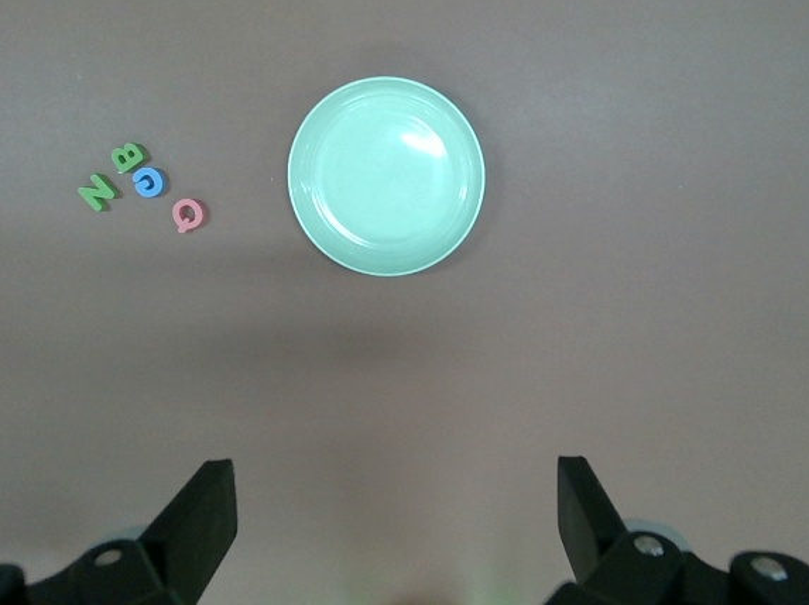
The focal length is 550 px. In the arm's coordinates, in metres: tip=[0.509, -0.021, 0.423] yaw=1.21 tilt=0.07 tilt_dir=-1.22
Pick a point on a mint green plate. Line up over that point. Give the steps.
Mint green plate: at (387, 171)
Going straight down, the gripper lands at: (439, 262)
Offset right in the picture ~ -0.054 m
Offset up in the picture ~ 0.093 m
Picture right, in the arm's axes = (cos(yaw), sin(yaw)) = (cos(1.21), sin(1.21)) = (0.353, 0.936)
Picture up, in the arm's axes = (-sin(yaw), cos(yaw)) = (-0.936, 0.353)
Move = offset right * picture right + offset up * picture up = -0.054 * (0.353, 0.936) + 0.093 * (-0.936, 0.353) = (-0.106, -0.018) m
Goal = tip + move = (0.509, -0.021) + (-0.106, -0.018) = (0.403, -0.039) m
Distance to move = sqrt((-0.106)**2 + (-0.018)**2) = 0.108 m
Lined up before the move (within 0.02 m)? 0.108 >= 0.02, so no
